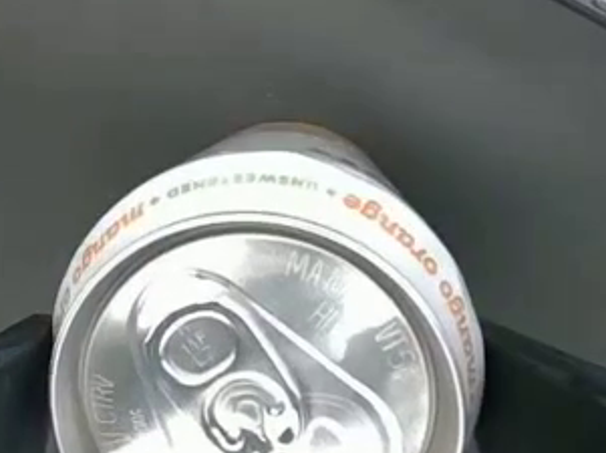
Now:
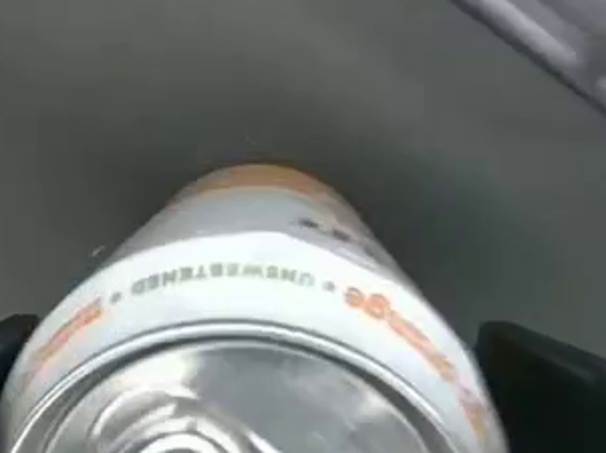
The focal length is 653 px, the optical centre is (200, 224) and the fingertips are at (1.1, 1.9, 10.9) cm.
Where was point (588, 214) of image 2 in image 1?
out of view
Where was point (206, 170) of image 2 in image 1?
[233, 129]
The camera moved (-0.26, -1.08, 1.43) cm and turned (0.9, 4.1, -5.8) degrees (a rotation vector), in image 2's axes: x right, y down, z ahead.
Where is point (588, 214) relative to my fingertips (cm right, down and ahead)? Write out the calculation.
Match in image 1: out of view, so can't triangulate
Depth by eye: about 17.9 cm
Right of the camera: about 10.8 cm
Down from the camera: about -0.3 cm
Offset = (right, down, depth) - fingertips = (10.8, -0.3, 17.9) - (1.1, 1.9, 10.9) = (9.7, -2.2, 7.0) cm
Between the fingers? no
